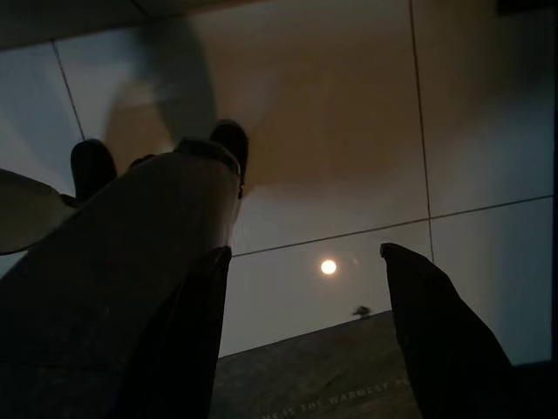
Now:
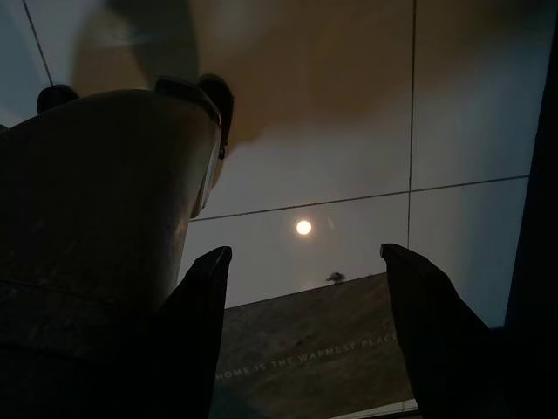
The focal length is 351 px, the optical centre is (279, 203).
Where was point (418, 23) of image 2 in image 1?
[419, 57]
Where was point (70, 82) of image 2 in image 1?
[101, 137]
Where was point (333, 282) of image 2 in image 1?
[359, 316]
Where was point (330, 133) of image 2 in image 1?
[344, 166]
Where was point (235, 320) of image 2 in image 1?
[261, 361]
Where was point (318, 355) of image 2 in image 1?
[349, 397]
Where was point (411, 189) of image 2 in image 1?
[430, 216]
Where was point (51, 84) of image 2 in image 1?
[83, 139]
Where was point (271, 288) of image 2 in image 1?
[296, 325]
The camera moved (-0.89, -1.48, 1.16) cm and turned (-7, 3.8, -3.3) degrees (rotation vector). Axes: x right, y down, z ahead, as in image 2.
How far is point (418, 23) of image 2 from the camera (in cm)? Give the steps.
In image 1: (419, 57)
Lens distortion: small
Corrected for the turn = (419, 57) rotated by (7, -3.8, 3.3) degrees = (410, 16)
Parallax in x = 410 - 418 = -8 px, too small to triangulate
Depth: about 54.8 cm
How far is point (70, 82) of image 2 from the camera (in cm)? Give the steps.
In image 1: (101, 137)
Lens distortion: small
Corrected for the turn = (101, 137) rotated by (7, -3.8, 3.3) degrees = (70, 76)
Parallax in y = 76 - 82 = -6 px, too small to triangulate
Depth: about 52.7 cm
